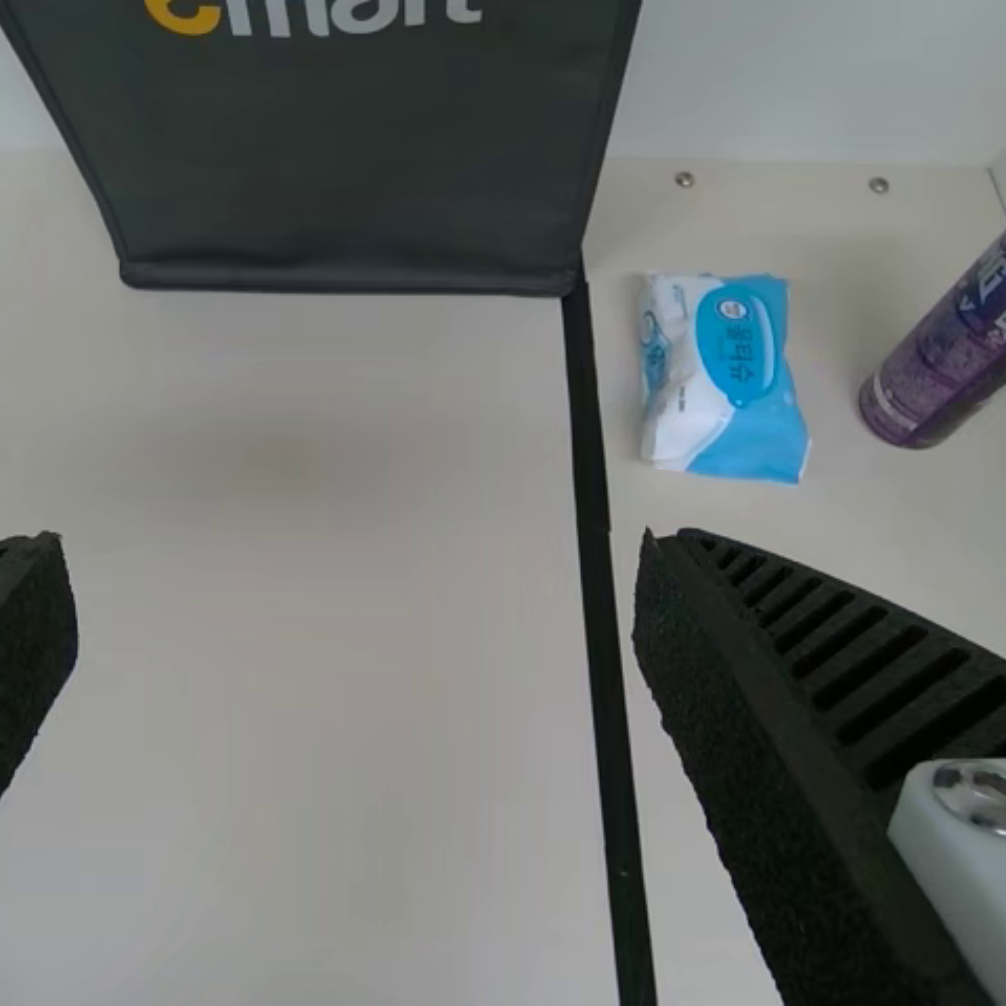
**Question:** I need to know whether the wipes pack is too wide for fingers that open to 4 centimetres. Is it?
**Answer:** Yes.

**Question:** In this photo, which way must the black strip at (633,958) travel vertically to reach the wipes pack: up or down?
**Answer:** Up.

**Question:** camera fixed. does the wipes pack move left or right to get centred horizontally?
**Answer:** Left.

